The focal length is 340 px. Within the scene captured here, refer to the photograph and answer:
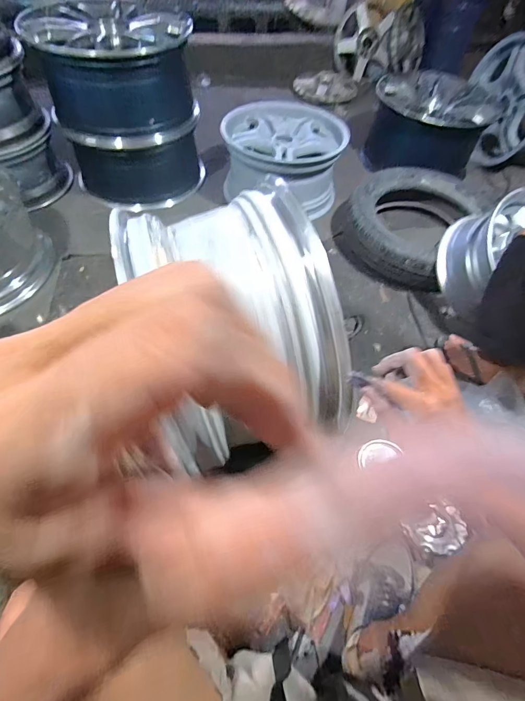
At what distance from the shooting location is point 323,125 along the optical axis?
47.41 inches

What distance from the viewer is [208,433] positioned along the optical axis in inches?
17.19

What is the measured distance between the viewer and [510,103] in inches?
50.68

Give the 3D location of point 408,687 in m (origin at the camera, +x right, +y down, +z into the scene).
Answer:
(0.165, 0.380, 0.383)

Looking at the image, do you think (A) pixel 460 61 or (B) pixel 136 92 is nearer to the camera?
(B) pixel 136 92

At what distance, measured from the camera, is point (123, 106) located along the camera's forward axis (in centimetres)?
111.6

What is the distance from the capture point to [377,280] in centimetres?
110.7

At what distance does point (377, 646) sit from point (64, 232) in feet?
4.56

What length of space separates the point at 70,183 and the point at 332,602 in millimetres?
1607

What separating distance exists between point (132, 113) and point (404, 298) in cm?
108.6

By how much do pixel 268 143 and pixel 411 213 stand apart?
0.56 metres

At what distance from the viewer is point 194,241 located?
457 millimetres

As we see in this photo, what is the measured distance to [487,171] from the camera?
55.35 inches

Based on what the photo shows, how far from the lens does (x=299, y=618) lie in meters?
0.65

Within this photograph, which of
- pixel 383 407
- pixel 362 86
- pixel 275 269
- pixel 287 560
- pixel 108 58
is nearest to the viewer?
pixel 383 407

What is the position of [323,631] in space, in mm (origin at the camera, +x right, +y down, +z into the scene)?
(116, 535, 647)

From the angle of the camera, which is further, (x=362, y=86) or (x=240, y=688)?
(x=362, y=86)

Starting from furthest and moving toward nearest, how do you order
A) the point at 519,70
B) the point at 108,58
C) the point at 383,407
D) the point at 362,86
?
the point at 362,86 > the point at 519,70 > the point at 108,58 > the point at 383,407

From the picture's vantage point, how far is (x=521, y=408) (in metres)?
0.74

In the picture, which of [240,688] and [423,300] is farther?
[423,300]

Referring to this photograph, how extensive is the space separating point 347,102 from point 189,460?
202.4cm

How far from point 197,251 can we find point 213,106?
6.324 ft

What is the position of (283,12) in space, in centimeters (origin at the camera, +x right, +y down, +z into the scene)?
(11.4, -181.6, 182.9)
